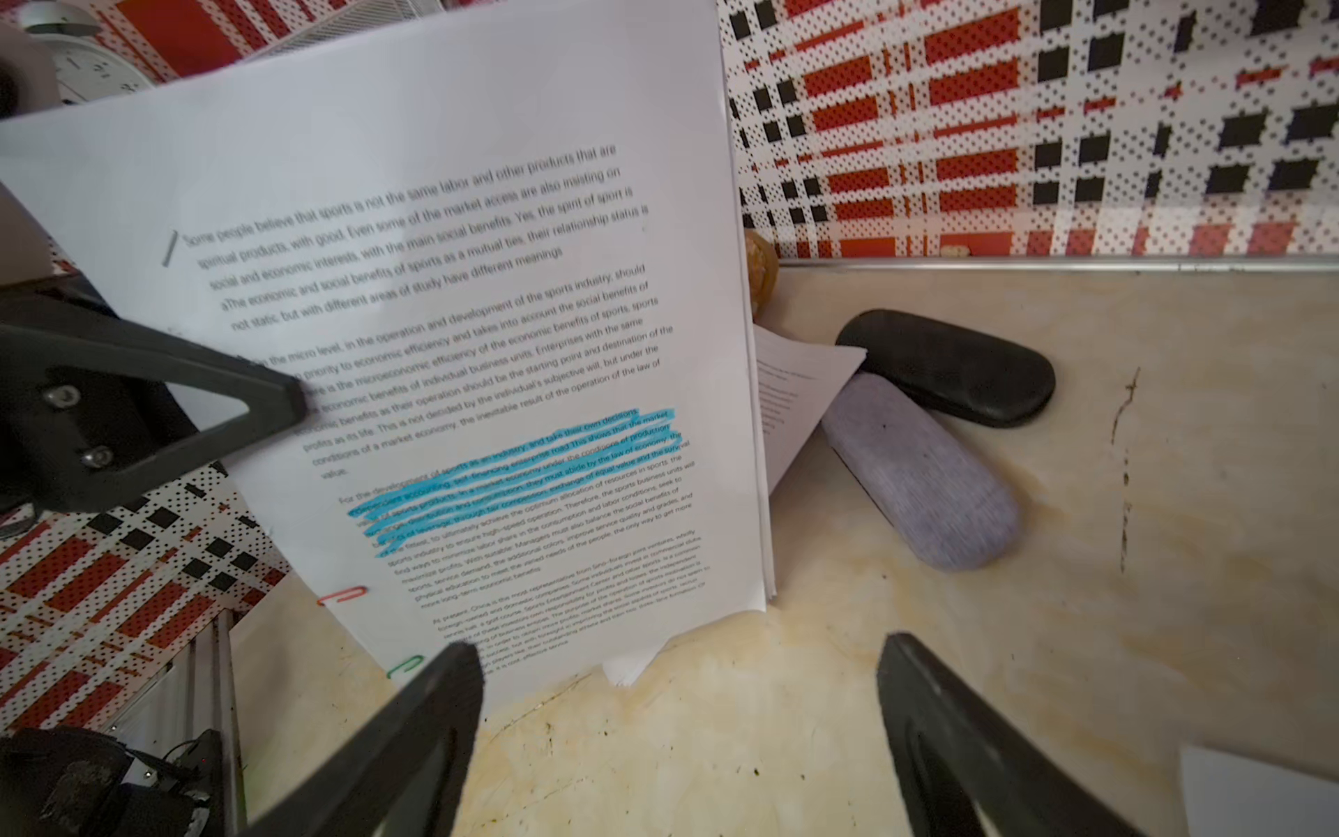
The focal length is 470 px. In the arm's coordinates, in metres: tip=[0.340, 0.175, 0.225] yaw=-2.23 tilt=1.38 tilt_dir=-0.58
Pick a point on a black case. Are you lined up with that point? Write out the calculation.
Black case: at (950, 366)
Where the gripper would land if lowered straight down: below the image
Error right in the image ~ 0.150 m
Error up in the image ~ 0.247 m
Image right, in the arm's axes = (cos(yaw), sin(yaw)) = (cos(-2.23), sin(-2.23)) = (-0.612, -0.790)
Image up, in the arm's axes = (-sin(yaw), cos(yaw)) = (0.790, -0.612)
Move = error right * image right + error up * image up = 0.150 * (-0.612, -0.790) + 0.247 * (0.790, -0.612) = (0.103, -0.270) m
Target = tip + move = (0.340, 0.175) + (0.103, -0.270) = (0.443, -0.095) m
Length of the move = sqrt(0.103**2 + (-0.270)**2) = 0.289 m
Lined up (within 0.02 m)? 0.289 >= 0.02, so no
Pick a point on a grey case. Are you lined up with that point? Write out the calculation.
Grey case: at (920, 470)
Where the gripper would land if lowered straight down: below the image
Error right in the image ~ 0.099 m
Error up in the image ~ 0.169 m
Image right, in the arm's axes = (cos(yaw), sin(yaw)) = (cos(-2.23), sin(-2.23)) = (-0.612, -0.790)
Image up, in the arm's axes = (-sin(yaw), cos(yaw)) = (0.790, -0.612)
Move = error right * image right + error up * image up = 0.099 * (-0.612, -0.790) + 0.169 * (0.790, -0.612) = (0.073, -0.182) m
Target = tip + move = (0.340, 0.175) + (0.073, -0.182) = (0.413, -0.007) m
Length of the move = sqrt(0.073**2 + (-0.182)**2) = 0.196 m
Lined up (within 0.02 m)? 0.196 >= 0.02, so no
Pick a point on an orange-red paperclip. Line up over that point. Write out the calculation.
Orange-red paperclip: at (344, 596)
Where the gripper would land if lowered straight down: below the image
Error right in the image ~ -0.180 m
Error up in the image ~ 0.076 m
Image right, in the arm's axes = (cos(yaw), sin(yaw)) = (cos(-2.23), sin(-2.23)) = (-0.612, -0.790)
Image up, in the arm's axes = (-sin(yaw), cos(yaw)) = (0.790, -0.612)
Move = error right * image right + error up * image up = -0.180 * (-0.612, -0.790) + 0.076 * (0.790, -0.612) = (0.170, 0.096) m
Target = tip + move = (0.340, 0.175) + (0.170, 0.096) = (0.510, 0.271) m
Length of the move = sqrt(0.170**2 + 0.096**2) = 0.195 m
Lined up before moving (within 0.02 m)? 0.195 >= 0.02, so no
